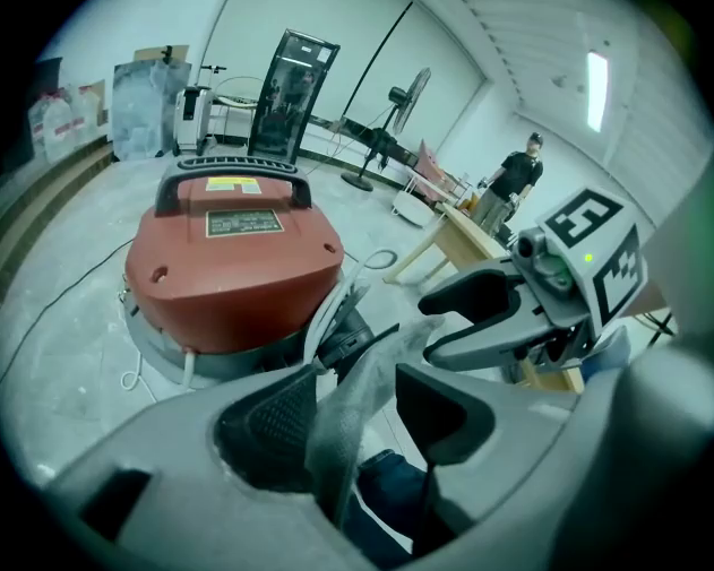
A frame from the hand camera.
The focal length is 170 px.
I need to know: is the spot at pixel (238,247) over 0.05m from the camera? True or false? True
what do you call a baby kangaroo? a joey
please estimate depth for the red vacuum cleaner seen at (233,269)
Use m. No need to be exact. 0.09
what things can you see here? there's a red machine with a black handle, two grippers, a standing fan, a wooden table, a tall dark cabinet, some cables and a person in a black shirt.
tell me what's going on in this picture a fisheye view of a room shows a gripper holding a piece of thin greyish material next to a big red machine, with another gripper close by and someone standing in the back.
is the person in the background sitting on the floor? no, the person is standing.
